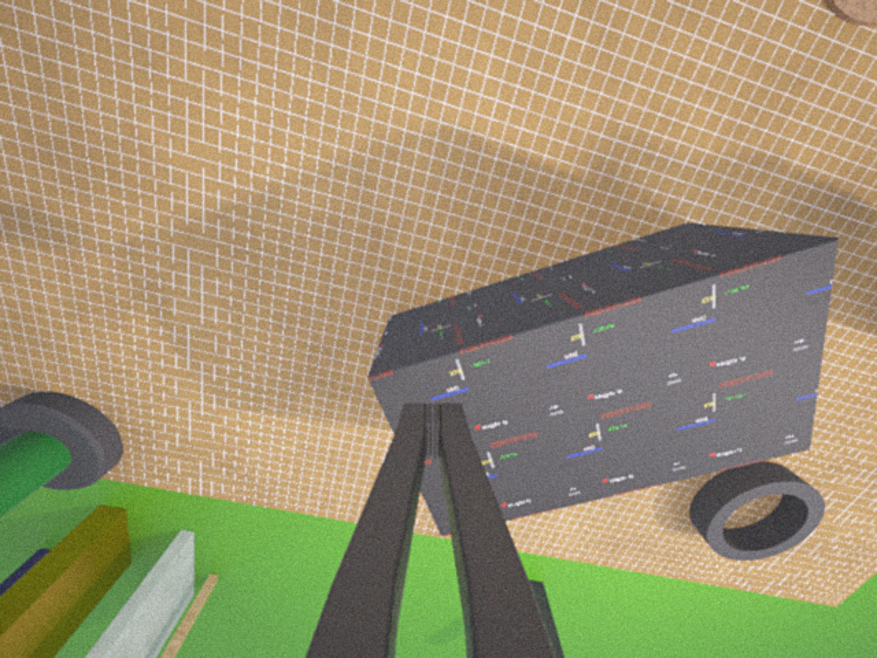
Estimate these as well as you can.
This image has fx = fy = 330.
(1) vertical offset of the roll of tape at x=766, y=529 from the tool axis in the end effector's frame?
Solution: 0.221 metres down
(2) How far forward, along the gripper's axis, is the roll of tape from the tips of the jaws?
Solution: About 0.105 metres
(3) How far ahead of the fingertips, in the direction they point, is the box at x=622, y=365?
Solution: About 0.025 metres
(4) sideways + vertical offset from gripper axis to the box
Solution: 0.095 metres right / 0.013 metres up
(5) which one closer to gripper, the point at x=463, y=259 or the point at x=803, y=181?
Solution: The point at x=463, y=259
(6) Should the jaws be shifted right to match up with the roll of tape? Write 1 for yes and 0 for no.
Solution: 1
